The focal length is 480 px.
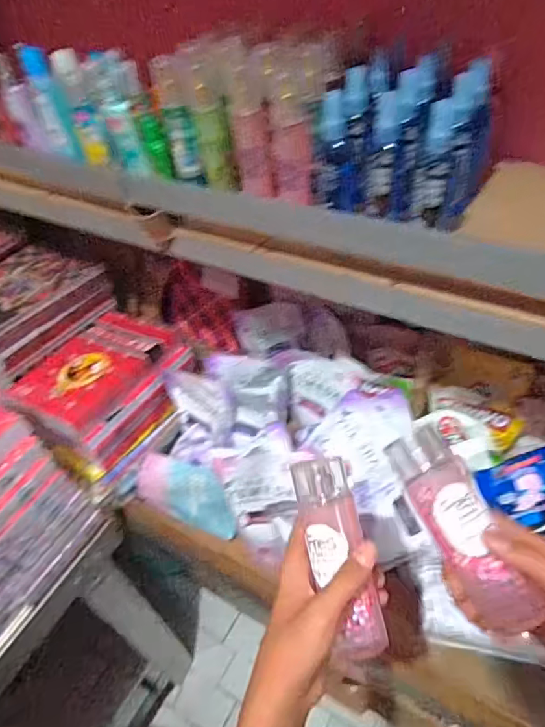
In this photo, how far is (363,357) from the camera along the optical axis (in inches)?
31.72

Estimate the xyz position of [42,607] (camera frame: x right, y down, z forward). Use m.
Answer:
(-0.351, 0.372, 0.732)

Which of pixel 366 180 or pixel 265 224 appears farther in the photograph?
pixel 265 224

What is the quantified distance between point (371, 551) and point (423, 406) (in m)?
0.417

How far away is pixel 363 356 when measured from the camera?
806 mm

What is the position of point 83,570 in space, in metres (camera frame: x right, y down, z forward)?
(-0.312, 0.341, 0.792)

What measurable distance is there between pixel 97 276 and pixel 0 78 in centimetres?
32.8

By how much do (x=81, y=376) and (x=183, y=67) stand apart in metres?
0.484

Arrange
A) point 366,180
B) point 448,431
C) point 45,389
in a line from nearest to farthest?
point 366,180 < point 448,431 < point 45,389

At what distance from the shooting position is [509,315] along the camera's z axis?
1.480ft

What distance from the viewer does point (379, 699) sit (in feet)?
2.684

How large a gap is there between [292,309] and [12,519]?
55.8cm

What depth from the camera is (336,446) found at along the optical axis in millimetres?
763

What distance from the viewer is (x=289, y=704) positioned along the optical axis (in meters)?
0.323

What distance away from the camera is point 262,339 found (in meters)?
0.884

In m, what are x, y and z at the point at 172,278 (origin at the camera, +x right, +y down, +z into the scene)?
(-0.211, -0.180, 1.011)

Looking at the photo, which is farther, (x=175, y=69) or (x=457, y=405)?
(x=457, y=405)

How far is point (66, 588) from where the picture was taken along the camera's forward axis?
766 millimetres

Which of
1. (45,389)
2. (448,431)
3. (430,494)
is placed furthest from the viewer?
(45,389)

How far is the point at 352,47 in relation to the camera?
0.562 meters

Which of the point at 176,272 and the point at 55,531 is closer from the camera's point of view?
the point at 55,531

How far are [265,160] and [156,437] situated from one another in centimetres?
49.3

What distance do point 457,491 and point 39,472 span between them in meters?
0.564
